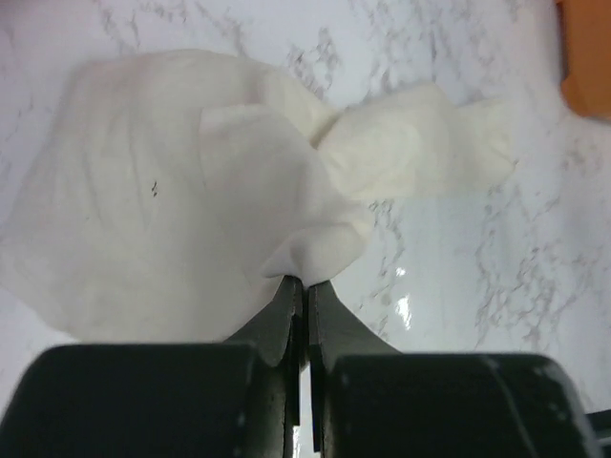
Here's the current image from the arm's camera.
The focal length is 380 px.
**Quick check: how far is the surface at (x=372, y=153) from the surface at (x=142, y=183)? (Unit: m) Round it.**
0.24 metres

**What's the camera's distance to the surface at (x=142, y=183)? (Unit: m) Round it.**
0.31 metres

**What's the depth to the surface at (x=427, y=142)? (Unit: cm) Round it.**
45 centimetres

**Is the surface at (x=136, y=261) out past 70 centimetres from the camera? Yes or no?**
no

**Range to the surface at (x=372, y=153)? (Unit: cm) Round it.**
41 centimetres

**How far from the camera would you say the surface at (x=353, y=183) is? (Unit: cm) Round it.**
41 centimetres

